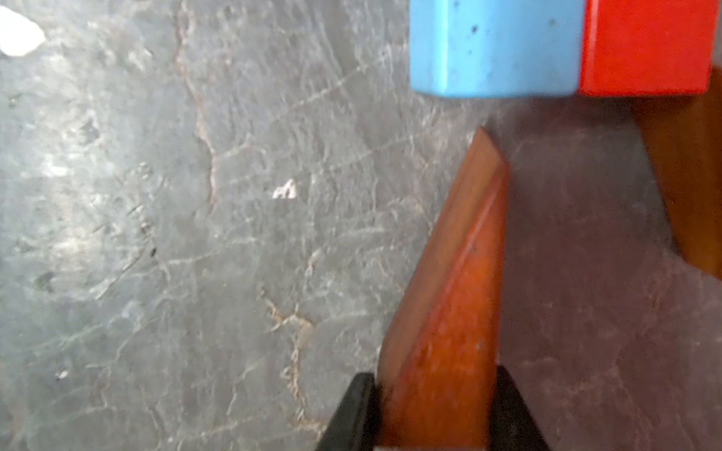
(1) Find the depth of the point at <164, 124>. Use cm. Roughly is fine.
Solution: Approx. 9 centimeters
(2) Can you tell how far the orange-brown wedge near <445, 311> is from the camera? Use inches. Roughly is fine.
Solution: Approx. 3 inches
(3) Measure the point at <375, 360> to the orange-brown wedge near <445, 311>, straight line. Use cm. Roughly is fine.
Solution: Approx. 4 centimeters
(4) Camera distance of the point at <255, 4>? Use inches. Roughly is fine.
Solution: Approx. 3 inches
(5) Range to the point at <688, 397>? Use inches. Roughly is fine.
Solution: Approx. 5 inches
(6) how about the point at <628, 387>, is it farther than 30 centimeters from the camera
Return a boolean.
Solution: False
